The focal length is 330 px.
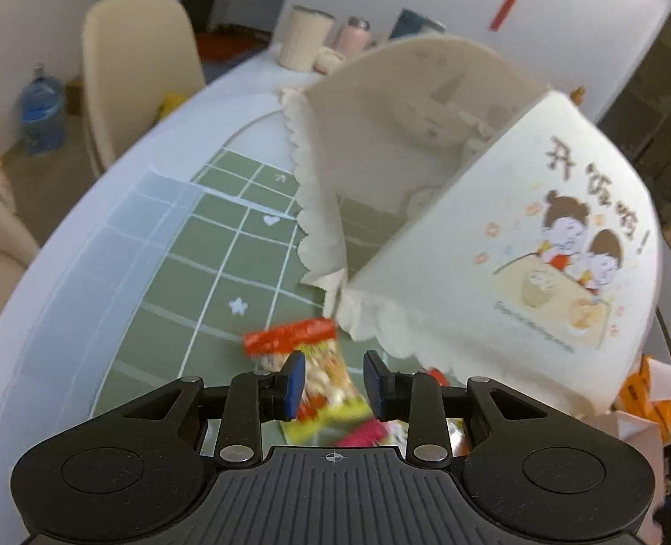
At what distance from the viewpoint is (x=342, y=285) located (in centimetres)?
27.3

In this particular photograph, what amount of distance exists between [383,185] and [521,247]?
0.644ft

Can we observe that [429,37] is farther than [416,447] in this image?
Yes

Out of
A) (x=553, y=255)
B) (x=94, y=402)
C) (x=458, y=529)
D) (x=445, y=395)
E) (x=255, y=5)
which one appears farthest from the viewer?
(x=255, y=5)

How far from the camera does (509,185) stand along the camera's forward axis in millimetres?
237

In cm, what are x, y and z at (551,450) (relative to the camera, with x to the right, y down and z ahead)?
(4.7, 3.8, 5.2)

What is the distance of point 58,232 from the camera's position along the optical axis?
206 mm

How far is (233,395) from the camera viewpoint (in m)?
0.08

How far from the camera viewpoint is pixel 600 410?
26.3 centimetres

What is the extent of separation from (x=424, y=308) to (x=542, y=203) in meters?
0.14

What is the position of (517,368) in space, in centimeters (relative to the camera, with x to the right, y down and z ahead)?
(17.9, 9.3, 27.7)

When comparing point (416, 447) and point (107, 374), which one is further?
point (107, 374)

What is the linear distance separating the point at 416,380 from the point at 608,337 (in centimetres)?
32.4

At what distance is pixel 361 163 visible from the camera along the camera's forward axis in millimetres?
405

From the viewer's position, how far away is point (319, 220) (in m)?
0.32

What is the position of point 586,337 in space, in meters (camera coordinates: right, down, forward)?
(0.260, 0.065, 0.263)

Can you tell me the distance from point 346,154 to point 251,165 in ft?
0.42

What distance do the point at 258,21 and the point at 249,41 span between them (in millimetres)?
306

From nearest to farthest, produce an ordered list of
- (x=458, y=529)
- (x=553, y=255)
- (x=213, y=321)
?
(x=458, y=529) → (x=213, y=321) → (x=553, y=255)

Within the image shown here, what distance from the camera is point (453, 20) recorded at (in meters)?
1.17

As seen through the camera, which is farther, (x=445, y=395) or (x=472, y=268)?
(x=472, y=268)

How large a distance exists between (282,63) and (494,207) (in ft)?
1.81

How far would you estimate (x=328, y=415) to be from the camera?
19.7cm
